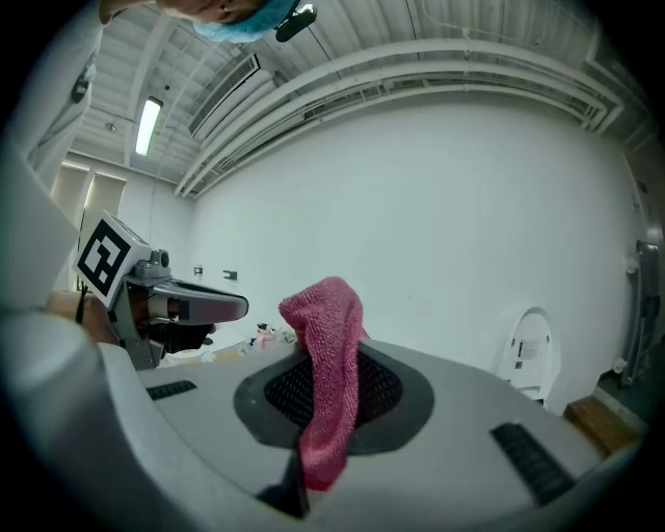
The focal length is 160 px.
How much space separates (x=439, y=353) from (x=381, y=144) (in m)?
1.457

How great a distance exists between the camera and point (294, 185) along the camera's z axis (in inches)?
53.57

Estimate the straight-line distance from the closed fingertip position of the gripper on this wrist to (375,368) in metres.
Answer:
0.044

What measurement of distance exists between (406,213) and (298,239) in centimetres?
83.1

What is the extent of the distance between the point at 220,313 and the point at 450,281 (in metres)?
0.971

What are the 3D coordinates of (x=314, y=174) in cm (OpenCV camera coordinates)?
(-18.2, -76.7, 126.6)

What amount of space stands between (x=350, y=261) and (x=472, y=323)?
0.819 metres

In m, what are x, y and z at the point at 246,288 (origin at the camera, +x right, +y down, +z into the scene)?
(-0.930, 0.285, 1.511)

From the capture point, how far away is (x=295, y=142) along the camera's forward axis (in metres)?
1.442

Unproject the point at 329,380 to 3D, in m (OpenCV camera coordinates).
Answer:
(-0.003, 0.072, 0.080)

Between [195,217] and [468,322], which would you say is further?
[195,217]

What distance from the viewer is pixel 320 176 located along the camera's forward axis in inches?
48.51

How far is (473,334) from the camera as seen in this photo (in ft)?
2.125

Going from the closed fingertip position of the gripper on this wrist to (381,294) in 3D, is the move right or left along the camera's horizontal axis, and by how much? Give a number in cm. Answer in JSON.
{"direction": "right", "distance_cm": 29.0}

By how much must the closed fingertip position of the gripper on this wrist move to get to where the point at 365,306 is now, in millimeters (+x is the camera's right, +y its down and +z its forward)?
(196, 227, 845)

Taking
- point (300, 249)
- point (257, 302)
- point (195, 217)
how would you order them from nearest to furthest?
1. point (300, 249)
2. point (257, 302)
3. point (195, 217)

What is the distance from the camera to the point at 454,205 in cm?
76.5

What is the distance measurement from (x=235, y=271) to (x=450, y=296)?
2.013m

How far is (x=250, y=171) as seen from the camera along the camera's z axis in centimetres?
177.8

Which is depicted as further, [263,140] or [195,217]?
[195,217]

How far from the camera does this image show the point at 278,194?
1.444 meters

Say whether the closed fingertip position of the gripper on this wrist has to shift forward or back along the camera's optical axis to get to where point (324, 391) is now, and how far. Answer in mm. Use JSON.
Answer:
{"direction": "back", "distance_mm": 28}

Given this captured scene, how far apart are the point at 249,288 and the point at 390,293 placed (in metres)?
1.345

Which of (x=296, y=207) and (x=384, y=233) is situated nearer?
(x=384, y=233)

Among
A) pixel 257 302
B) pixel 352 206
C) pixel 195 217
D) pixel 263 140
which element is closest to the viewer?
pixel 352 206

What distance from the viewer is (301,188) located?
1314mm

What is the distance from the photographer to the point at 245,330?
57.40 inches
